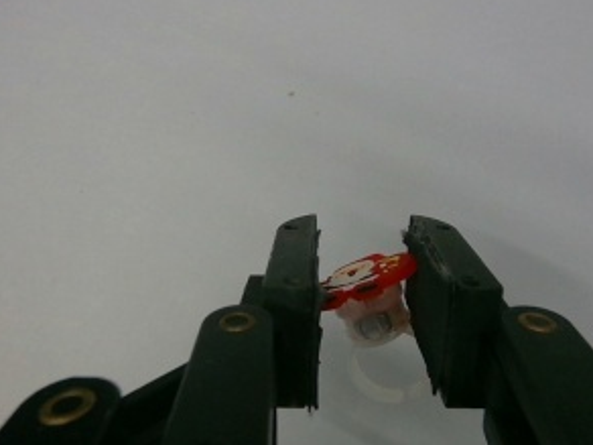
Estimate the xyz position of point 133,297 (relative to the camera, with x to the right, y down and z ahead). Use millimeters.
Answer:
(-56, 26, 157)

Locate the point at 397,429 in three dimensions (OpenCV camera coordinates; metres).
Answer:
(0.030, 0.062, 0.129)

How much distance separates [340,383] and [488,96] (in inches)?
4.40

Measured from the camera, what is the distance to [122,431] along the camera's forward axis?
0.062m

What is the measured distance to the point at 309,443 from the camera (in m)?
0.133

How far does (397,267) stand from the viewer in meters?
0.085

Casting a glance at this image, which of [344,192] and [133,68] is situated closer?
[344,192]

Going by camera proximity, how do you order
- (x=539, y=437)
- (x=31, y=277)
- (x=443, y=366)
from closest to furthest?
1. (x=539, y=437)
2. (x=443, y=366)
3. (x=31, y=277)

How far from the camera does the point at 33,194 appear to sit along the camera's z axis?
0.579 feet

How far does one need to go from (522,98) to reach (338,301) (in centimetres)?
11.5

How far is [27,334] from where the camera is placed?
0.524ft

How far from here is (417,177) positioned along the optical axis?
15.1cm

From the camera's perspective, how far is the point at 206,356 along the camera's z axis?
6.2 cm

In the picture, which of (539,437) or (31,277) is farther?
(31,277)

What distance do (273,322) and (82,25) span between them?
18.4 centimetres

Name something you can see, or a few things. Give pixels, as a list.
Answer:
- small toy ring [366,287]

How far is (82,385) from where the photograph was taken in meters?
0.064

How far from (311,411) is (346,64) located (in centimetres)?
12.4
